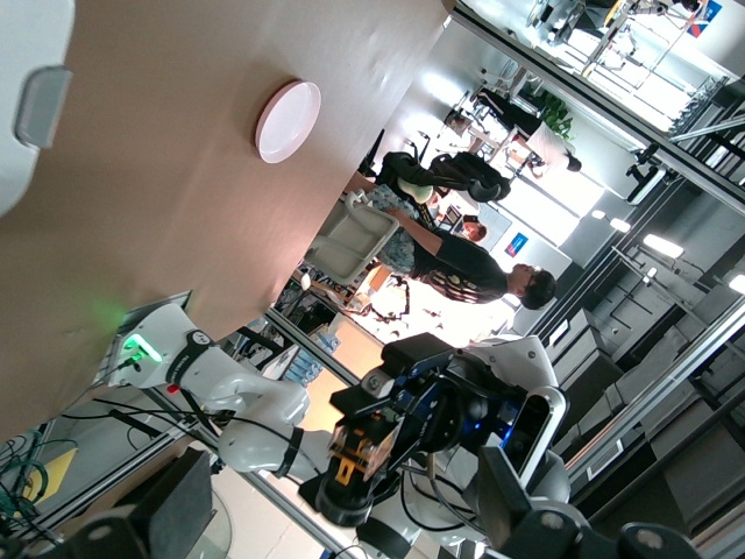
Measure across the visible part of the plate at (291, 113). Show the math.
True span ≈ 18.6 cm
Edges: (267, 161), (307, 81)
Span in pixels = √((307 - 267)² + (161 - 81)²) = 89 px
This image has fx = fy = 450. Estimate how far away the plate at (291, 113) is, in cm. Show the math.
Depth = focal length · true span / span in pixels = 450 · 18.6 / 89 = 94.0 cm
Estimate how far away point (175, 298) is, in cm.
103.4
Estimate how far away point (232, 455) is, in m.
0.84
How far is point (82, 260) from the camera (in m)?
0.70
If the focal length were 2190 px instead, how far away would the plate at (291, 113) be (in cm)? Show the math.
Depth = focal length · true span / span in pixels = 2190 · 18.6 / 89 = 457.7 cm
